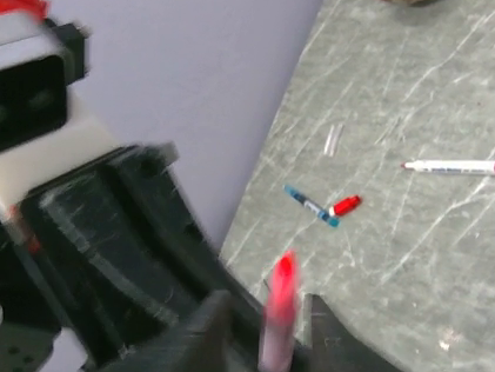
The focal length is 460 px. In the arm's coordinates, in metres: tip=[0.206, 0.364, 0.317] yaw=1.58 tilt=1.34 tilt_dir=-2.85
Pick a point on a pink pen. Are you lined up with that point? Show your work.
Pink pen: at (279, 324)
Where the gripper would land if lowered vertically: (273, 307)
Gap right in the picture ≈ 0.000 m
Gap up in the picture ≈ -0.005 m
Picture right, in the arm's axes = (cos(yaw), sin(yaw)) = (cos(1.58), sin(1.58)) = (-0.009, 1.000)
Picture up, in the arm's axes = (-sin(yaw), cos(yaw)) = (-1.000, -0.009)
Move = gap right × picture right + gap up × picture up = 0.000 × (-0.009, 1.000) + (-0.005) × (-1.000, -0.009) = (0.005, 0.000) m
Target = tip + move = (0.206, 0.364) + (0.005, 0.000) = (0.211, 0.364) m
Length of the move = √(0.005² + 0.000²) = 0.005 m
Lined up (within 0.02 m)? 0.005 < 0.02, so yes
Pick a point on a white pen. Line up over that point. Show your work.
White pen: at (443, 167)
Where the gripper would land if lowered vertically: (273, 307)
Gap right in the picture ≈ -0.088 m (measured parallel to the ground, though from here the point appears right of the landing spot)
Gap up in the picture ≈ 0.191 m
Picture right, in the arm's axes = (cos(yaw), sin(yaw)) = (cos(1.58), sin(1.58)) = (-0.009, 1.000)
Picture up, in the arm's axes = (-sin(yaw), cos(yaw)) = (-1.000, -0.009)
Move = gap right × picture right + gap up × picture up = -0.088 × (-0.009, 1.000) + 0.191 × (-1.000, -0.009) = (-0.190, -0.090) m
Target = tip + move = (0.206, 0.364) + (-0.190, -0.090) = (0.016, 0.274) m
Length of the move = √((-0.190)² + (-0.090)²) = 0.210 m
Lined up before moving (within 0.02 m)? 0.210 ≥ 0.02, so no
